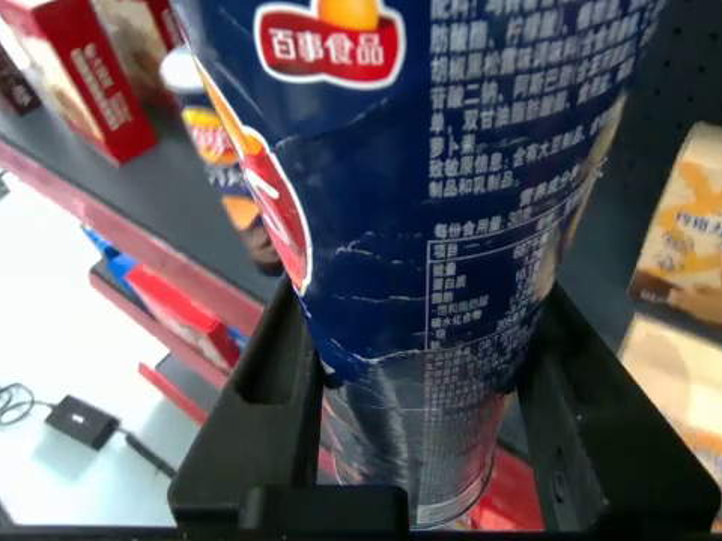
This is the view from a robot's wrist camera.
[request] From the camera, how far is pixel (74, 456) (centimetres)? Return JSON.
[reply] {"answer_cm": 146.4}
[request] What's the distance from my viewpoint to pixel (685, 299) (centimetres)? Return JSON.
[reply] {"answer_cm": 33.8}
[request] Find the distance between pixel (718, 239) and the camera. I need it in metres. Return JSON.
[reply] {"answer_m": 0.294}
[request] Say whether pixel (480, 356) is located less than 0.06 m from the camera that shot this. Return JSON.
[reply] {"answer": false}
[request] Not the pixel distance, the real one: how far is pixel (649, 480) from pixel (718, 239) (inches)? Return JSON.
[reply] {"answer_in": 11.6}
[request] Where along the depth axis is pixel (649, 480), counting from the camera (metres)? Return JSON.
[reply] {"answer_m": 0.068}
